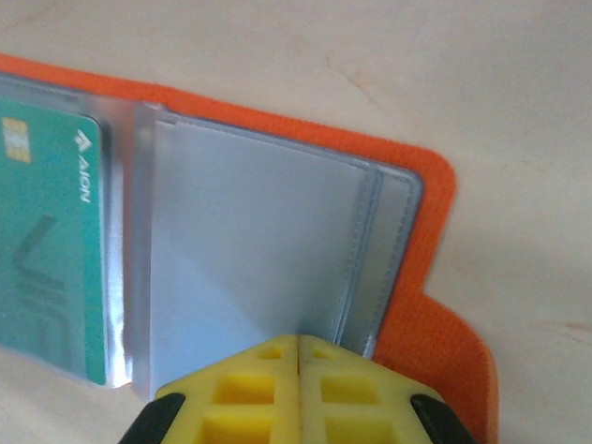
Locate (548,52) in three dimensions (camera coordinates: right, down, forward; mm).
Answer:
(42, -28, 61)

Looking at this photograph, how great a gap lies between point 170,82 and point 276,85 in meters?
0.031

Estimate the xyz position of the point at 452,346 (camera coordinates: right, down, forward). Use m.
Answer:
(0.034, 0.027, 0.080)

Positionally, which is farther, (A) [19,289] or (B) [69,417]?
(B) [69,417]

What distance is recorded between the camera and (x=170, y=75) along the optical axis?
0.092 m

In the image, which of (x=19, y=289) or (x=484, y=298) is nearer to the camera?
(x=484, y=298)

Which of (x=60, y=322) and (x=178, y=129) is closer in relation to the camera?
(x=178, y=129)

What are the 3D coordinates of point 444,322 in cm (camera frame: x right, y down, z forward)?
(3.2, 2.2, 8.0)

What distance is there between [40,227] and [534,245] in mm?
123

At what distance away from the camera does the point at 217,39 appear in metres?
0.084

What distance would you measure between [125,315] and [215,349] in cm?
3.2

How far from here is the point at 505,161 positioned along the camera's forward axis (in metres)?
0.067

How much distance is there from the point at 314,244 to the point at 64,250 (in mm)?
73

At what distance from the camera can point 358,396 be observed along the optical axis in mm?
74

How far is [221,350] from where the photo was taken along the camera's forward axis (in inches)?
4.04

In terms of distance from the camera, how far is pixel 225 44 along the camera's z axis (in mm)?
84

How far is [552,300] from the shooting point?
0.071 meters

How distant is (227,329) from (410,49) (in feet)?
0.261

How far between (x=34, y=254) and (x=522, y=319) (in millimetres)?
129

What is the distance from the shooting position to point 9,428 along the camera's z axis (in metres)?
0.201

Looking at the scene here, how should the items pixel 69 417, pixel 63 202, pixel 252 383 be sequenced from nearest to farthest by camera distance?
pixel 252 383 → pixel 63 202 → pixel 69 417

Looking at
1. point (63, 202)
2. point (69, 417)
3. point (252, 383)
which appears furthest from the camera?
point (69, 417)

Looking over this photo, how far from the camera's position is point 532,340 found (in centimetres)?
7.4
